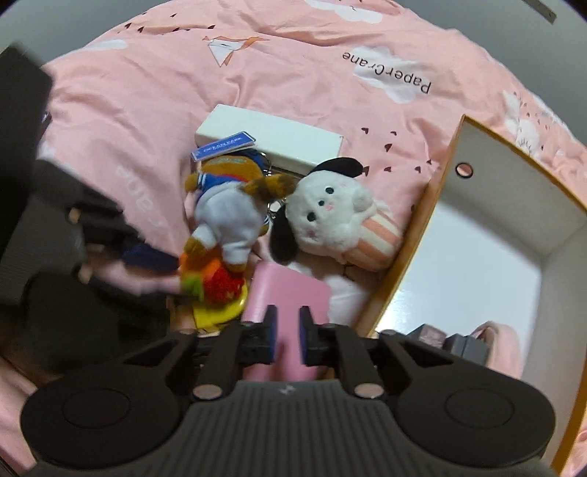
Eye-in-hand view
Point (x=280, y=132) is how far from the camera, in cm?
26.4 centimetres

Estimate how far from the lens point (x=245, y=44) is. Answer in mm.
351 millimetres

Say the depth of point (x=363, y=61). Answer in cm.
39.1 centimetres

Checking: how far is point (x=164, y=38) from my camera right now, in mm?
281 millimetres

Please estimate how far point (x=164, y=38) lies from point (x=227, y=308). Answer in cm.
38.4 centimetres

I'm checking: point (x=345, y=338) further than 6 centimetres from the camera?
Yes

